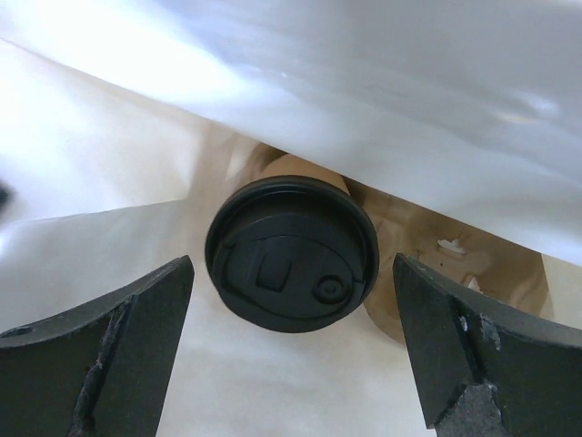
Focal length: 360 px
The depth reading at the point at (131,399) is 9 centimeters.
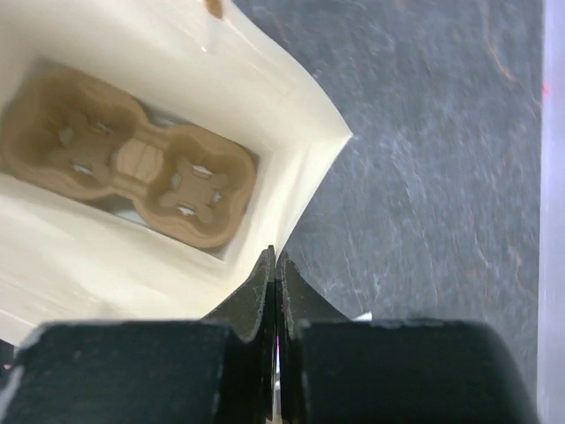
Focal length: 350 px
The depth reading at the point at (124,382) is 3 centimeters.
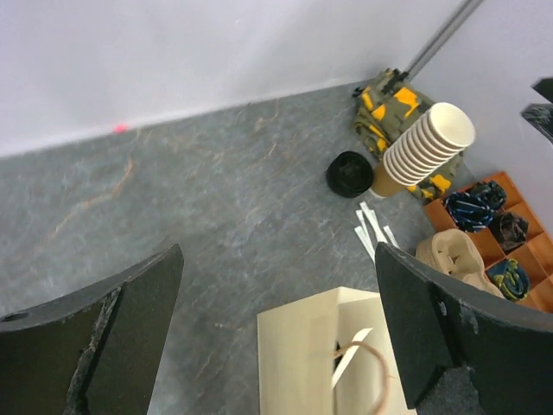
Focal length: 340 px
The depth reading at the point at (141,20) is 45 centimeters.
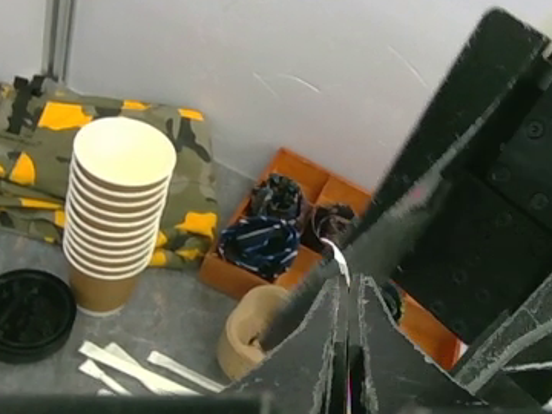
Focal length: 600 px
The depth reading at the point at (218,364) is 70 centimeters.
